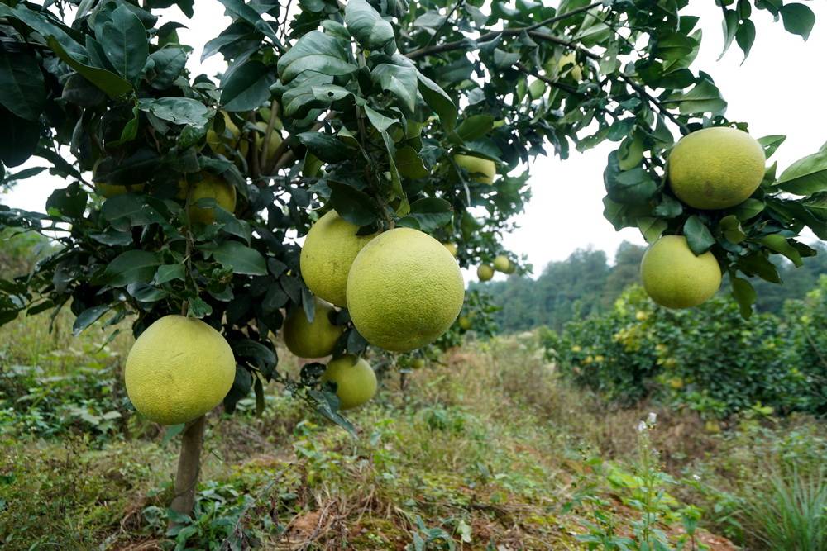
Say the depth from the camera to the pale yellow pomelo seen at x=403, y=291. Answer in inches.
27.0in
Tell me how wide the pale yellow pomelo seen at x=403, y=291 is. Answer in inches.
5.5in
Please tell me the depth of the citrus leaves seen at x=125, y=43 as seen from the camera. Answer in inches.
31.6in
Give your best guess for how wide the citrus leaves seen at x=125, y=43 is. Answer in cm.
5.8cm
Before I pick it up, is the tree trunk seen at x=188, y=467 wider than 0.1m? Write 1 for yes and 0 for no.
0
